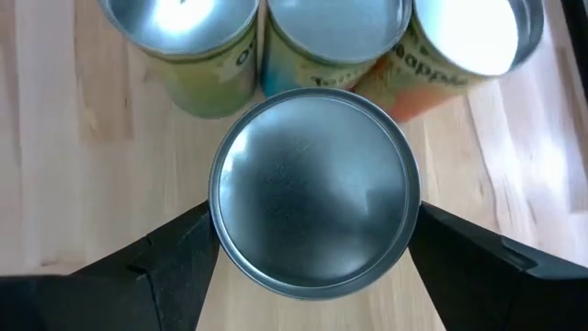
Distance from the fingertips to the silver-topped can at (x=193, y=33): 9.1 cm.
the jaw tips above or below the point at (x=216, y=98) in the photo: Below.
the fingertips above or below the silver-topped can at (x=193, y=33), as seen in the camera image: Below.
